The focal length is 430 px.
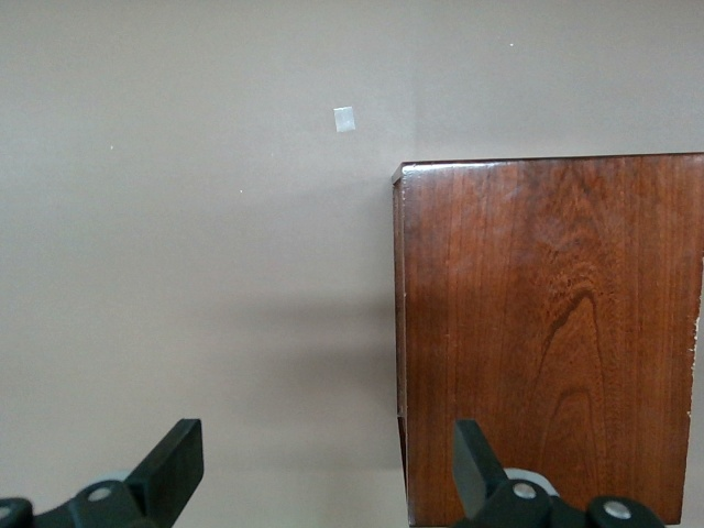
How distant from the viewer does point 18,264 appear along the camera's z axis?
59.9 centimetres

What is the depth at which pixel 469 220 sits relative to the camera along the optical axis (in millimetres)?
362

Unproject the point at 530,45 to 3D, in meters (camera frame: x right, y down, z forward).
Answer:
(0.221, -0.281, 0.533)

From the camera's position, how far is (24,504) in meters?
0.099

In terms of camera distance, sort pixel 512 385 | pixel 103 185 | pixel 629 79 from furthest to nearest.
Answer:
pixel 103 185, pixel 629 79, pixel 512 385

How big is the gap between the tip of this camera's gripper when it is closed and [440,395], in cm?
24.5

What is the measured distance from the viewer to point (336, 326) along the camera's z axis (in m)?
0.597

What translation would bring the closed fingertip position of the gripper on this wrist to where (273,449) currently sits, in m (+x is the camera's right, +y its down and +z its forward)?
(-0.111, 0.205, 0.465)

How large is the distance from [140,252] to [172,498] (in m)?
0.531

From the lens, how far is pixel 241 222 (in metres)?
0.579

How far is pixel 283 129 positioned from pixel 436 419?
0.400m

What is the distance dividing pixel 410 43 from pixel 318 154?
0.182m

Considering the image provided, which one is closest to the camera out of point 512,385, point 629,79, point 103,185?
point 512,385

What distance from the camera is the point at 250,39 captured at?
54.2 cm

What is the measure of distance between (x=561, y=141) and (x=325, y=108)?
31.0 cm

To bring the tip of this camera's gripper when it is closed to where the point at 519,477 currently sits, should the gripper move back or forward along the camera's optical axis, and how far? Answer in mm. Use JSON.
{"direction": "forward", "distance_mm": 81}

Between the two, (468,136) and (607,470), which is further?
(468,136)

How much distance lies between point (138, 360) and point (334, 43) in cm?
51.5

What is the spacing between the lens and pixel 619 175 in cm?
35.3

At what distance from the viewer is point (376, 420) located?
616 mm

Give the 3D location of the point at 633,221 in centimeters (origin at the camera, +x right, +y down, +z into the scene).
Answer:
(23.5, -4.0, 35.8)

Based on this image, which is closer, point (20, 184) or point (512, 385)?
point (512, 385)

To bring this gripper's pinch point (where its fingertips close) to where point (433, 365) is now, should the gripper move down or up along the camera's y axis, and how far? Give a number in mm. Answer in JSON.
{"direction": "down", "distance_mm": 25}

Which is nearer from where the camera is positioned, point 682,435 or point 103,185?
point 682,435

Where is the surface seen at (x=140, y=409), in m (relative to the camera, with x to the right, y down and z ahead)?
(-0.318, 0.209, 0.626)

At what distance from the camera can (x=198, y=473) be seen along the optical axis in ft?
0.483

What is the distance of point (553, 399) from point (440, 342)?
11.7 cm
